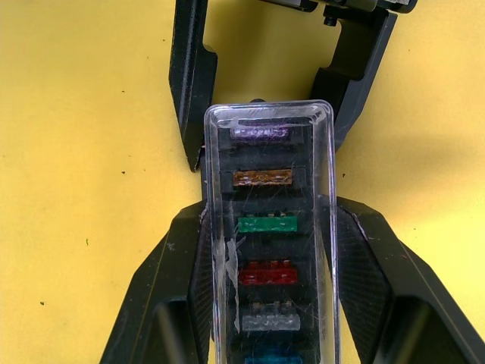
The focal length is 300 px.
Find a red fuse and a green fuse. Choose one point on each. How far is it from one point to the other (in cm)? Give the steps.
Red fuse: pixel (273, 272), depth: about 9.2 cm
Green fuse: pixel (276, 224), depth: about 9.3 cm
Offset across the image: about 1.5 cm
Depth offset = 9.3 - 9.2 = 0.1 cm
Straight-line distance = sqrt(offset across the image^2 + depth offset^2) = sqrt(1.5^2 + 0.1^2) = 1.5 cm
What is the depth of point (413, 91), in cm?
12.8
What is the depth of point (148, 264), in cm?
6.7
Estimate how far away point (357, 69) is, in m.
0.107
